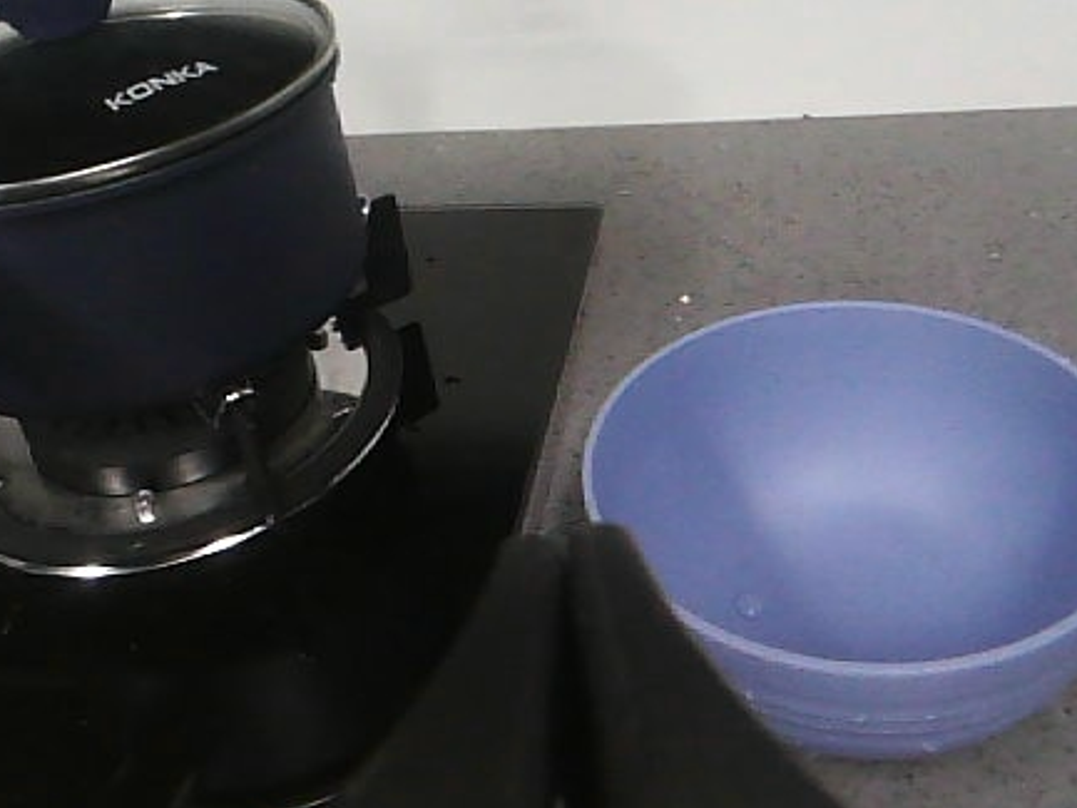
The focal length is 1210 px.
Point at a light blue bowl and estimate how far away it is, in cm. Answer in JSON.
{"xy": [889, 503], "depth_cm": 39.7}
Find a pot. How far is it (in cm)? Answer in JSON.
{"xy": [98, 192], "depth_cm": 35.0}
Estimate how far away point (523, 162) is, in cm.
66.4
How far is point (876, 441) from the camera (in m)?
0.403
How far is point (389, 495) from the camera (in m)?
0.442
